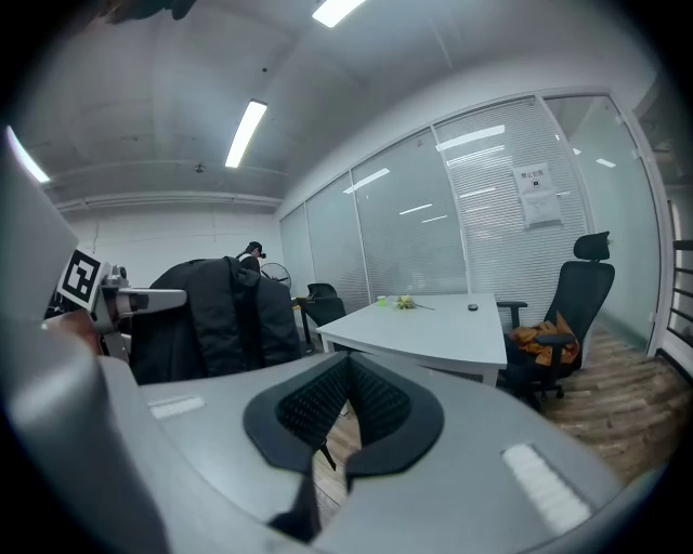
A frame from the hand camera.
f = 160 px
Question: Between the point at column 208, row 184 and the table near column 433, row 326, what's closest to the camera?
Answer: the table near column 433, row 326

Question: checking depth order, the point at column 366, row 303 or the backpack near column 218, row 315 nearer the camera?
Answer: the backpack near column 218, row 315

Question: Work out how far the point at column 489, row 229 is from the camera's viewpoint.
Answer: roughly 3.5 feet

